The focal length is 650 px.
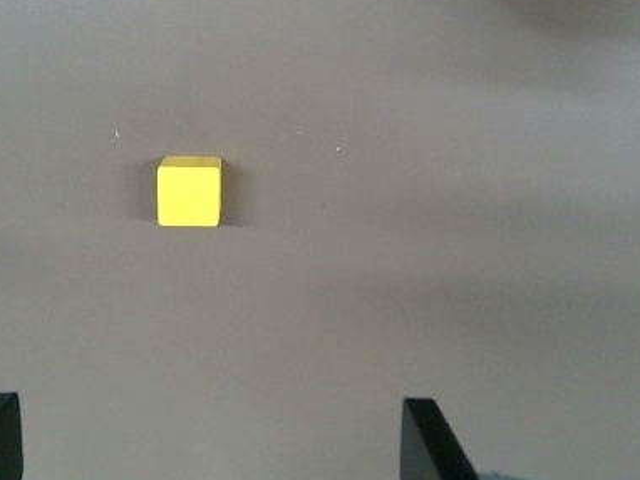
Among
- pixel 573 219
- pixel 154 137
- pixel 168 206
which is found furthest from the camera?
pixel 573 219

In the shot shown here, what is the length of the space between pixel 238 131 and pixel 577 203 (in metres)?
0.305

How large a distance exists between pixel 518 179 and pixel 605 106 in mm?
95

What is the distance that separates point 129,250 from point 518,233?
349 millimetres

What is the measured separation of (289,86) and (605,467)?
1.592 ft

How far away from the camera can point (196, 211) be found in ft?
1.684

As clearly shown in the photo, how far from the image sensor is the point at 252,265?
590 mm

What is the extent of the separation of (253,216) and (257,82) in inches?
4.66

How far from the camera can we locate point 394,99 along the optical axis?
1.811 feet

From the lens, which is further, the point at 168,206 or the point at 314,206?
the point at 314,206

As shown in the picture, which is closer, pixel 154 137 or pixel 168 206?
pixel 168 206

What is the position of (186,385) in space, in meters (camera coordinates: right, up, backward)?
(-0.128, -0.138, -0.623)

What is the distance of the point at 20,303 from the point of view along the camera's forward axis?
585 mm

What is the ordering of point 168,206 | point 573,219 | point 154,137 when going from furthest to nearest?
point 573,219, point 154,137, point 168,206

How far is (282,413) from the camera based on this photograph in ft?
2.098

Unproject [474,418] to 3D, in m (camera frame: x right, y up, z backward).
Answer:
(0.147, -0.170, -0.655)

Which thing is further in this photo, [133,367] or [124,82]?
[133,367]

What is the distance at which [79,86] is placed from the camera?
52.7 cm

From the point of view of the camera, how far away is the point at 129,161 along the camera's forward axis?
0.551m

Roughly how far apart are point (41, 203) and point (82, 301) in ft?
0.327

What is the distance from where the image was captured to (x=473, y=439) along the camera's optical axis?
0.662 meters

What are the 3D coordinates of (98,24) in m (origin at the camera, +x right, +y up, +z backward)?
(-0.185, 0.180, -0.512)

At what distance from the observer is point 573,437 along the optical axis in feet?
2.194
